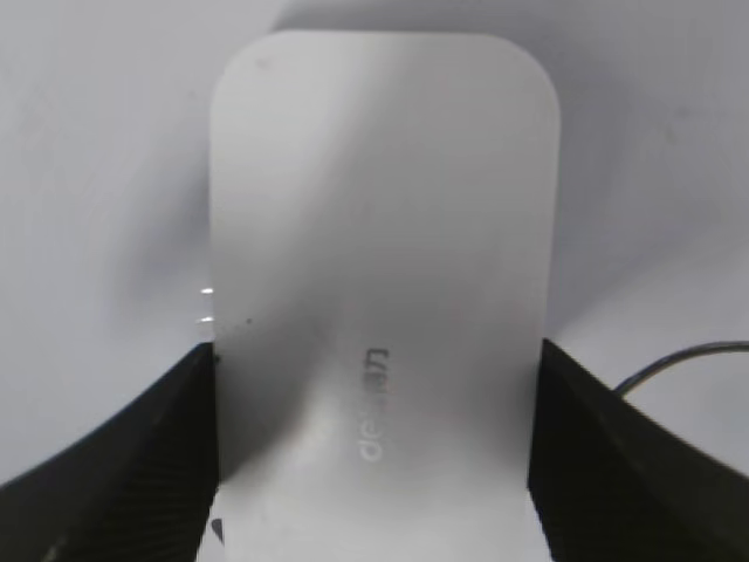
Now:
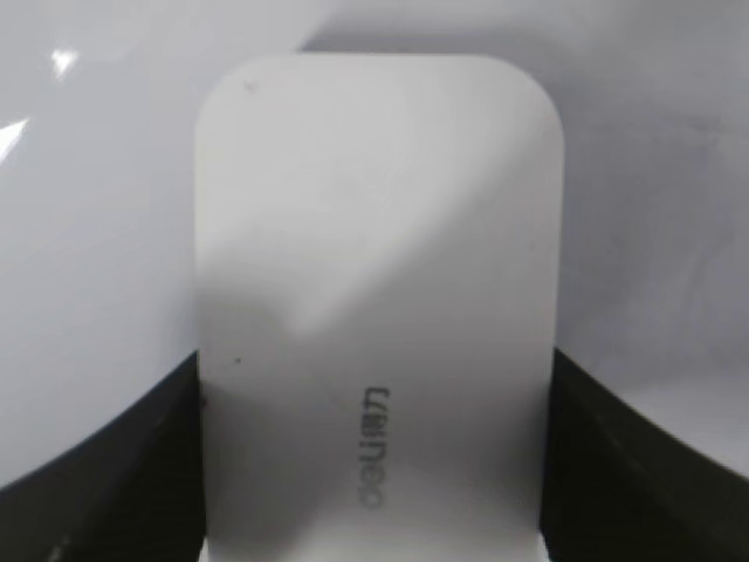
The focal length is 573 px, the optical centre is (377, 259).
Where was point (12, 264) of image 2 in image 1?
out of view
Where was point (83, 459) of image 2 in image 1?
on the gripper
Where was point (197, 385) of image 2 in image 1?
on the gripper
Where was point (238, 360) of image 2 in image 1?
moved
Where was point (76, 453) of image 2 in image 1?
on the gripper
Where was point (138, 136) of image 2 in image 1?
out of view
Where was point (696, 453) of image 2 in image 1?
on the gripper
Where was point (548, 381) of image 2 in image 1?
on the gripper
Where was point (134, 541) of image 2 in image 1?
on the gripper
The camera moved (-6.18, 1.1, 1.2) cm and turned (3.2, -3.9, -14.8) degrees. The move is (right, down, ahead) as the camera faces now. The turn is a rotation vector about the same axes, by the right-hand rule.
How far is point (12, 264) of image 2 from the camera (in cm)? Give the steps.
In image 1: out of view, so can't triangulate
Depth by eye ≈ 15.3 cm
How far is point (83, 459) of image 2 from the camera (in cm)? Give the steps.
In image 1: it moves with the camera, so can't triangulate
Depth by eye ≈ 7.6 cm
